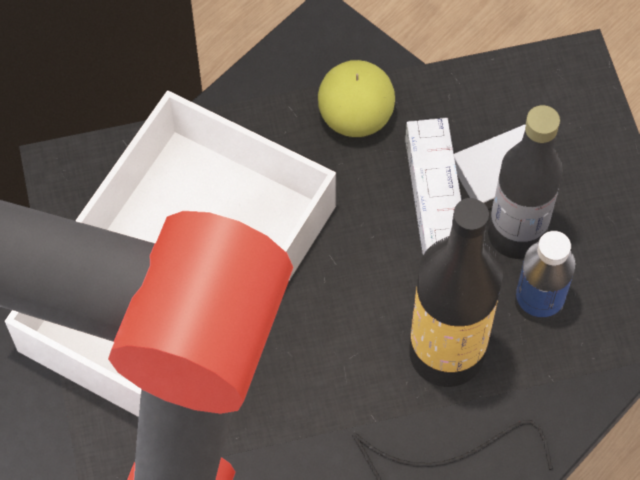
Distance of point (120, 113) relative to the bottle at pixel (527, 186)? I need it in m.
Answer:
0.83m
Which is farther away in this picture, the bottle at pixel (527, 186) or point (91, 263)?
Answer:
the bottle at pixel (527, 186)
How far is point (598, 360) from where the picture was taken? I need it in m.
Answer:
1.64m
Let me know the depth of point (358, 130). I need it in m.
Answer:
1.71m
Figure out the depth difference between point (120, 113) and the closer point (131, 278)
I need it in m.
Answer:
1.24m
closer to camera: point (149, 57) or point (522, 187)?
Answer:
point (522, 187)
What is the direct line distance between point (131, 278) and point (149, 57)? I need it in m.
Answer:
1.24m
